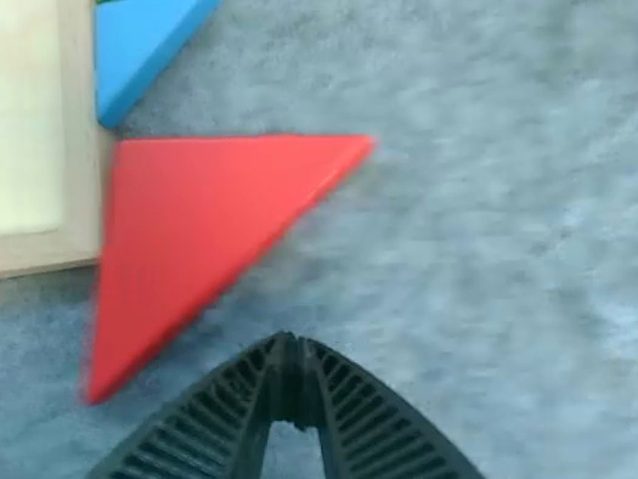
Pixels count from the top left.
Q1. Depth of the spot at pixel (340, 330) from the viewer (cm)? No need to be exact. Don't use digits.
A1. Fourteen centimetres

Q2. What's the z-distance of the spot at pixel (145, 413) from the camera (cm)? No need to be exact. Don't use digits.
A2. Fourteen centimetres

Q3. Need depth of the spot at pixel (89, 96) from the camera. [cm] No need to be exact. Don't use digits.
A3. Fifteen centimetres

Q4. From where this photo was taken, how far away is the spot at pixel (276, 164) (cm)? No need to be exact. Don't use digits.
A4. Fourteen centimetres

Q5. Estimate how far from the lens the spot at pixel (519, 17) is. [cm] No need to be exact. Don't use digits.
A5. Fourteen centimetres

